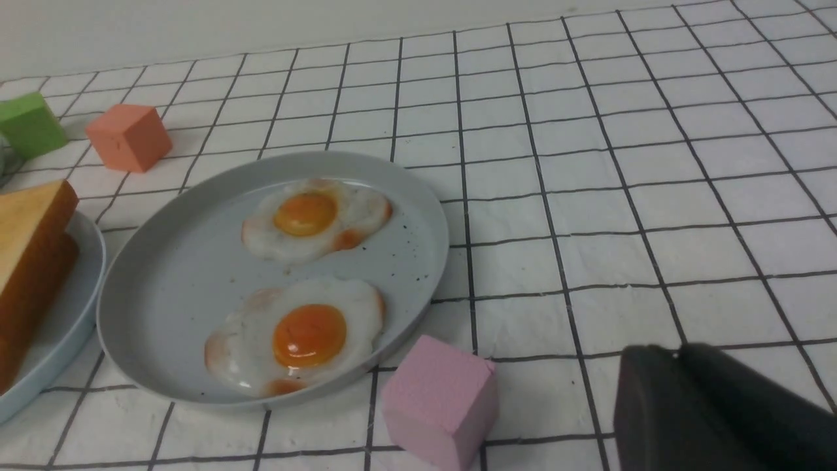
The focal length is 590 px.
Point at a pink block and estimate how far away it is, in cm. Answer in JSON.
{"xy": [439, 399], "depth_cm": 22.6}
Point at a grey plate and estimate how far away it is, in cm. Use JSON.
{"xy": [163, 274], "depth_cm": 34.5}
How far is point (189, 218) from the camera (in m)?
0.371
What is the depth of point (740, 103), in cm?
40.1
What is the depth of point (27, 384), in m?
0.281
